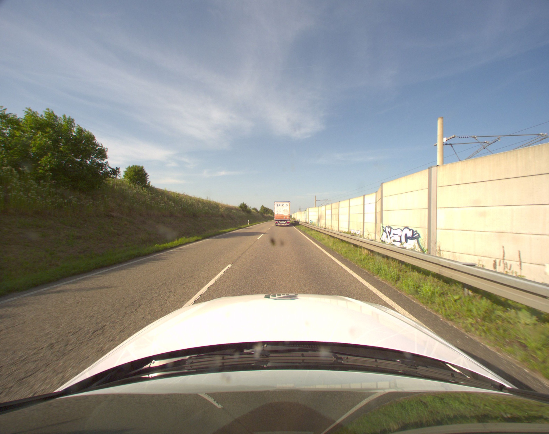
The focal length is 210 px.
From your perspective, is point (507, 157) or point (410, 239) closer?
point (507, 157)

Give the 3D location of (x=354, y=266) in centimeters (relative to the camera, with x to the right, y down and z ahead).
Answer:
(233, 153, 630)

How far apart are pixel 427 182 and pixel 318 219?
135 ft

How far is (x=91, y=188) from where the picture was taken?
1323cm

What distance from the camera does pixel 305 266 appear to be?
6.45 meters

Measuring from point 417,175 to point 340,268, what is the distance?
28.2ft

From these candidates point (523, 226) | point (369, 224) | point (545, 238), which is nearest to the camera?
point (545, 238)

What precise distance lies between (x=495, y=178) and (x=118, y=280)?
13.2m

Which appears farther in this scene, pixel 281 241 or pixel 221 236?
pixel 221 236

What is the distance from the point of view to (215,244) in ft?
39.0

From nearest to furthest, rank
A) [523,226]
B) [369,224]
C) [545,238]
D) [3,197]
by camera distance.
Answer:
[545,238], [523,226], [3,197], [369,224]

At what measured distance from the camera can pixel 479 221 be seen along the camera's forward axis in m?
8.43

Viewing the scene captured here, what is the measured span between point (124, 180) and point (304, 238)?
62.1ft

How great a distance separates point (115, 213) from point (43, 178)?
147 inches

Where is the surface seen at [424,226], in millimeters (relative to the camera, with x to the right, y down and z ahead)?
(7604, 552, 10720)

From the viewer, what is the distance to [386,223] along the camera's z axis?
47.9 feet

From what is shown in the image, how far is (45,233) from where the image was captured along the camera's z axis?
342 inches

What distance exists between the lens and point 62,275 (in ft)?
17.5

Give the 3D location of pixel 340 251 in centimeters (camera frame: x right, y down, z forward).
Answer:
(256, 147, 851)

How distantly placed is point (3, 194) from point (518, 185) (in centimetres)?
1985

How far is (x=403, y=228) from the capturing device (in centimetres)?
1252

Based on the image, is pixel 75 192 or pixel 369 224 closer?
pixel 75 192

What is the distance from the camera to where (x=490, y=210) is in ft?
26.6
